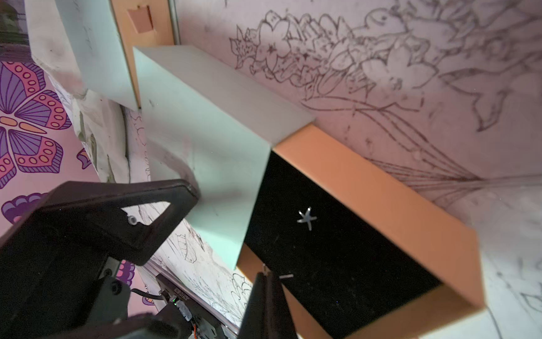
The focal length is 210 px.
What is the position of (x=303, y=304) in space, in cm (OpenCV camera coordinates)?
(1.9, 7.2, 12.3)

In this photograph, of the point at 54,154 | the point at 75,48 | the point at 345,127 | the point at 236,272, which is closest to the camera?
the point at 345,127

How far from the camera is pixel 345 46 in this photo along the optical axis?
79mm

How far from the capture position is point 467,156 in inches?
2.80

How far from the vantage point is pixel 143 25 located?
0.109 metres

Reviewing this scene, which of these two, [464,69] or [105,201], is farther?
[105,201]

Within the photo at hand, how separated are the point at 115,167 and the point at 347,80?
0.341 metres

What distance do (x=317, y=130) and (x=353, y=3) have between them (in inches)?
1.70

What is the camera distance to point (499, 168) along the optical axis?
6.8 cm

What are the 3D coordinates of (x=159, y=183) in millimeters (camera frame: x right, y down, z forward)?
(-61, 7, 113)

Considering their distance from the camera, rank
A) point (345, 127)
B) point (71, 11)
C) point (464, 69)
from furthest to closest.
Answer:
point (71, 11) > point (345, 127) > point (464, 69)

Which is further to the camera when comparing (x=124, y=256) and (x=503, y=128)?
(x=124, y=256)

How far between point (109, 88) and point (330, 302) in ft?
0.591

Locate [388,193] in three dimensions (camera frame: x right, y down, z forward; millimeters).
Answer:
(42, 8, 75)

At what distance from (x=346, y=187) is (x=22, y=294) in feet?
0.476

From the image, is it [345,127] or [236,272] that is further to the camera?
[236,272]

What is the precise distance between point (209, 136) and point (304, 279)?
0.085m

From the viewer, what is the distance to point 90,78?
0.496ft

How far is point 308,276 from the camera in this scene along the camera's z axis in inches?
4.35

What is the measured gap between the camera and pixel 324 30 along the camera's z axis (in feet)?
0.266

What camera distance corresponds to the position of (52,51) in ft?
0.685

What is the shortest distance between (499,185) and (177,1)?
168 mm

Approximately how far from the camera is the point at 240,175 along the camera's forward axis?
0.089 meters
